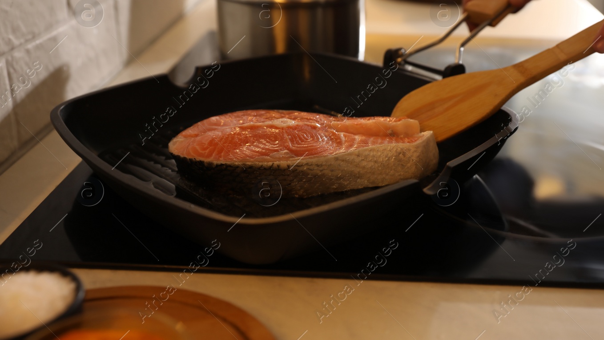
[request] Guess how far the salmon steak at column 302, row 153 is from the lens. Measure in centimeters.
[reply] Close to 60.4 centimeters.
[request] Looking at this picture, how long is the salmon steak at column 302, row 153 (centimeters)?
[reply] I'd put the salmon steak at column 302, row 153 at 18.4 centimeters.
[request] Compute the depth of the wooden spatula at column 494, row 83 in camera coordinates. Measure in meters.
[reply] About 0.651 meters.
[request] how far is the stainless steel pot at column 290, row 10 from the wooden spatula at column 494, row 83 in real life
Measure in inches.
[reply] Close to 9.1 inches.
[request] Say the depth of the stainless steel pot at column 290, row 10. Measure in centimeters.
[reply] Roughly 80.1 centimeters from the viewpoint.
